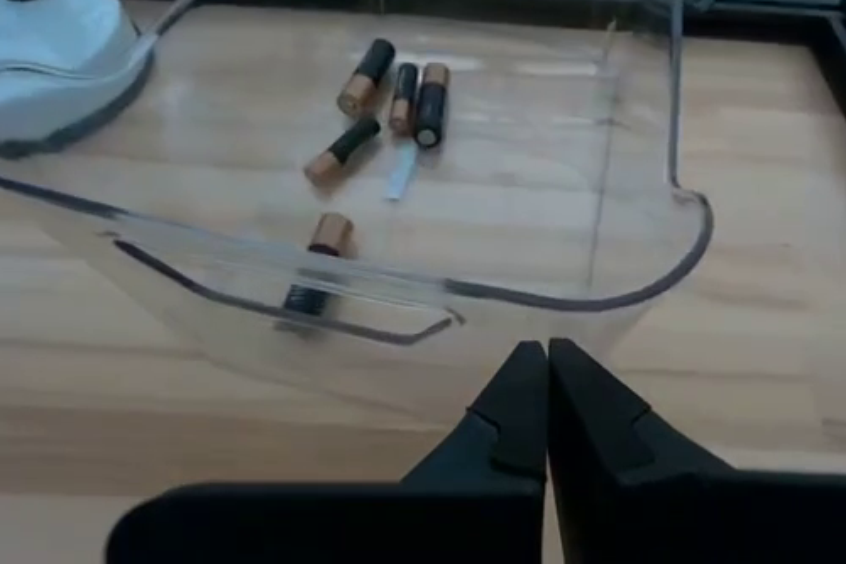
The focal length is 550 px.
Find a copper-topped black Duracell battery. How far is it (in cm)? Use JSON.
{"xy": [324, 166], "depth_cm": 25.3}
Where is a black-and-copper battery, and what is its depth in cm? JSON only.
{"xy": [357, 95], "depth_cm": 27.2}
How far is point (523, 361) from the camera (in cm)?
9.0
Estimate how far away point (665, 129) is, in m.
0.28
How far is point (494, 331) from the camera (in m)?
0.21
